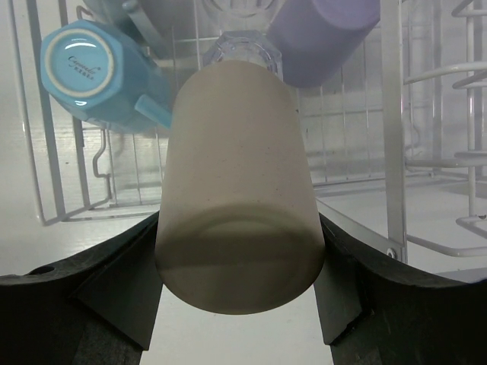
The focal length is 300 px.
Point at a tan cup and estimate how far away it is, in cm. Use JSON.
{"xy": [240, 243], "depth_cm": 9.8}
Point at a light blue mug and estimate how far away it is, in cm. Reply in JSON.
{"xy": [99, 74], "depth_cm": 21.1}
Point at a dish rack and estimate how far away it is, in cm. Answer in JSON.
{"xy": [412, 125], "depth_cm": 37.8}
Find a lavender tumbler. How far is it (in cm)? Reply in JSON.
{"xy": [316, 33], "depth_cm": 21.7}
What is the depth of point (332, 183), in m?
0.388
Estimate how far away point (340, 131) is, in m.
0.382
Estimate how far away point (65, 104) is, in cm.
21.8
